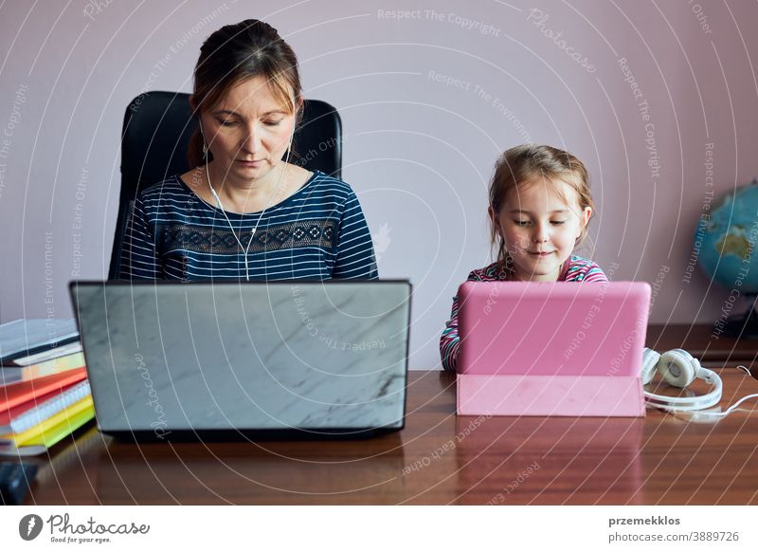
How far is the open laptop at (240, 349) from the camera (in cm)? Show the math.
Edge pixels: (84, 360), (407, 360)
Actual size ~ 30.7 cm
Size in pixels = 407 - 84 = 323 px
Focal length ~ 750 px
Depth = focal length * actual size / size in pixels = 750 * 30.7 / 323 = 71.3 cm
